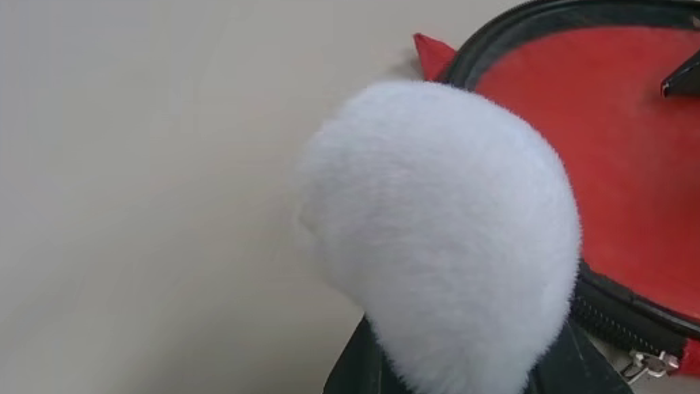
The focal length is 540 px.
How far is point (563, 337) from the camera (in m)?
0.069
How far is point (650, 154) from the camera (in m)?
0.178
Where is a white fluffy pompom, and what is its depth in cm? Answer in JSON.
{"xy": [439, 219], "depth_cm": 6.1}
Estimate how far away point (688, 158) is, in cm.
18.0
